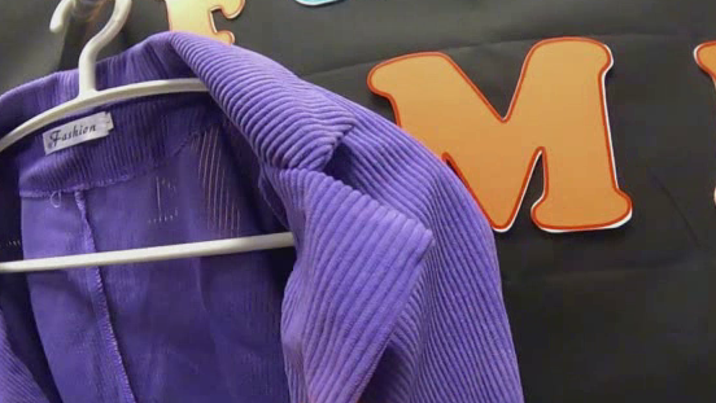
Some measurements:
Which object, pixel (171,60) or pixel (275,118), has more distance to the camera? Pixel (171,60).
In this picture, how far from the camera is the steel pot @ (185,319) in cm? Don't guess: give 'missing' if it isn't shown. missing
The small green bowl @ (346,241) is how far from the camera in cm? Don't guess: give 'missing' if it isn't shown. missing
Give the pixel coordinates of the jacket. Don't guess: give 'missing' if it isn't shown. (157,323)
